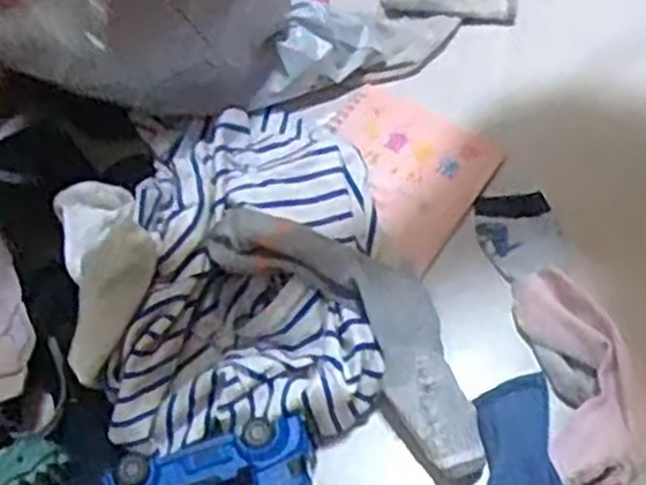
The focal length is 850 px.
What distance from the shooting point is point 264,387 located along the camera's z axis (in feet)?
1.785

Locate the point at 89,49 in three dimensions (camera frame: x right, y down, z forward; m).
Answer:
(-0.151, -0.125, 0.561)

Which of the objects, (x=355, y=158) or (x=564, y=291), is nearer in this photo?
(x=564, y=291)

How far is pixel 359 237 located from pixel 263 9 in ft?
0.598

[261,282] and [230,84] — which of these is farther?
[230,84]

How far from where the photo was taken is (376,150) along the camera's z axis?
2.182ft

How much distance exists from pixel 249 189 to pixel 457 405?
21.5 cm

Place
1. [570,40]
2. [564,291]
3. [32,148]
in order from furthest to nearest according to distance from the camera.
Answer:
1. [570,40]
2. [32,148]
3. [564,291]

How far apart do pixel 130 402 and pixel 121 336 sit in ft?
0.146

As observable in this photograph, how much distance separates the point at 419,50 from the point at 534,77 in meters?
0.101

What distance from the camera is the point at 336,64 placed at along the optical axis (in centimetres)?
68.6

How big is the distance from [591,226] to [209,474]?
1.141 feet

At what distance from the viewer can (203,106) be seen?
680mm

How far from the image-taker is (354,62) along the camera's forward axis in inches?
27.21

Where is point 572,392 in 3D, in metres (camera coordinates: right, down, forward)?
(0.167, 0.100, 0.564)

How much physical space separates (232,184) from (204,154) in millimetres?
34

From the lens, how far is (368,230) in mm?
624

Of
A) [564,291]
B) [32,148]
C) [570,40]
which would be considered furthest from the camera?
[570,40]

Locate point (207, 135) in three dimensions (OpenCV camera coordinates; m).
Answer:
(-0.091, -0.084, 0.679)

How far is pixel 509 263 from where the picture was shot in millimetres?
612

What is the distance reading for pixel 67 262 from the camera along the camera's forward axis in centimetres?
58.1

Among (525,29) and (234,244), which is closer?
(234,244)

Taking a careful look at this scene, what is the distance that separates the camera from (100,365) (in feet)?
1.799
